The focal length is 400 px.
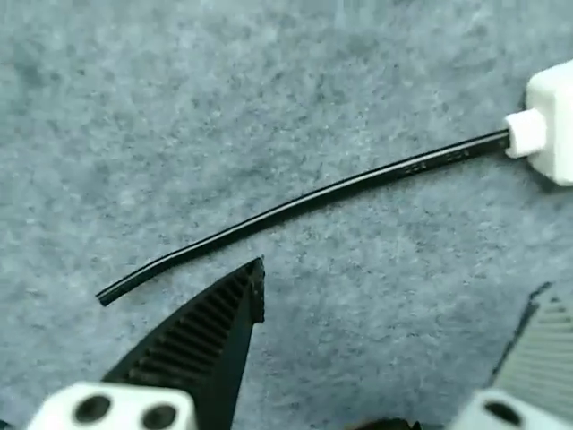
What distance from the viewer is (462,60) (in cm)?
10.6

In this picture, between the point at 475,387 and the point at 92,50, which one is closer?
the point at 92,50

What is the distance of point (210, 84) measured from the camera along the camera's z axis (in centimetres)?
10.8

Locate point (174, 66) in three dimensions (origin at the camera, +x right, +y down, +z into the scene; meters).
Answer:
(-0.029, -0.039, 0.106)

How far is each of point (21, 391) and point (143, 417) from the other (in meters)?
0.130

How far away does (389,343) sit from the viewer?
0.490 ft

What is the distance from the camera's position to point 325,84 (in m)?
0.108

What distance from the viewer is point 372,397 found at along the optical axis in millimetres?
162

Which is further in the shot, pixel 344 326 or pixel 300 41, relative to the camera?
pixel 344 326

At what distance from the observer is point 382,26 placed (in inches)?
4.00

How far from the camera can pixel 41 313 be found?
0.145m

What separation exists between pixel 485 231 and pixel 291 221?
2.41 inches

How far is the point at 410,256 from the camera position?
13.3 cm

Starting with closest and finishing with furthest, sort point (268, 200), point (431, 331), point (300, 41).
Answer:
point (300, 41)
point (268, 200)
point (431, 331)

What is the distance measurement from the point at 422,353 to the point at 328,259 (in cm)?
5.4

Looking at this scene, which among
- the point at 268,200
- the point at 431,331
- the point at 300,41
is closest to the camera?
the point at 300,41

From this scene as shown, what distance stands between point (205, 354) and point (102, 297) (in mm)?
51

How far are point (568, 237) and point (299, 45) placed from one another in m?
0.103

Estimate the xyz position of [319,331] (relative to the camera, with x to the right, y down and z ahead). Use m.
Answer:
(0.012, 0.042, 0.148)

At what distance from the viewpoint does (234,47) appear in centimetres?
10.4

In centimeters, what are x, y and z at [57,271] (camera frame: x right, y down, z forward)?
(-7.7, 1.9, 13.6)

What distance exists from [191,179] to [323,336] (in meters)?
0.075

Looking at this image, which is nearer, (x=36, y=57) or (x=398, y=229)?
(x=36, y=57)
